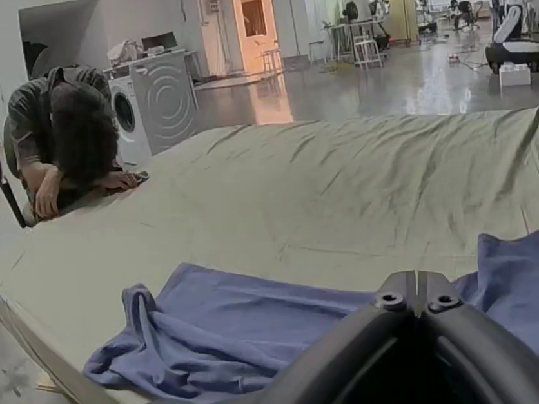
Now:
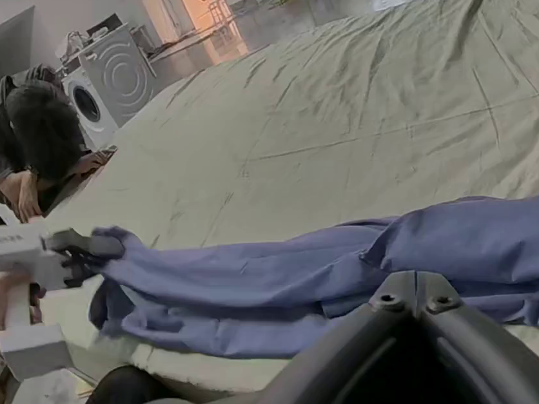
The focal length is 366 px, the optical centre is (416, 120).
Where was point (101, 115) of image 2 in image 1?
[135, 127]
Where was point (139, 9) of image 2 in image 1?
[196, 35]
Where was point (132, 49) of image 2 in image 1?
[182, 75]
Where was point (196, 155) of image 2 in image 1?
[233, 219]
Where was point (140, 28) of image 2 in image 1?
[192, 53]
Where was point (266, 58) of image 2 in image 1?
[316, 135]
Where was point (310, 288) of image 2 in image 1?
hidden
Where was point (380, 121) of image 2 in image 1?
[426, 242]
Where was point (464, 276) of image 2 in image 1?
out of view
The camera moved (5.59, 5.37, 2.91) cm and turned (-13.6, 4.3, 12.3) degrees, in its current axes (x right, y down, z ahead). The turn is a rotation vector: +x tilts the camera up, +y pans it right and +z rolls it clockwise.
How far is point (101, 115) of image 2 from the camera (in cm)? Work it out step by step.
Match in image 1: (135, 127)
Lens distortion: too large to triangulate
Depth by eye ≈ 211.2 cm
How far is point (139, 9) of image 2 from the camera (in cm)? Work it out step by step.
Match in image 1: (196, 35)
Lens distortion: too large to triangulate
Depth by eye ≈ 591.5 cm
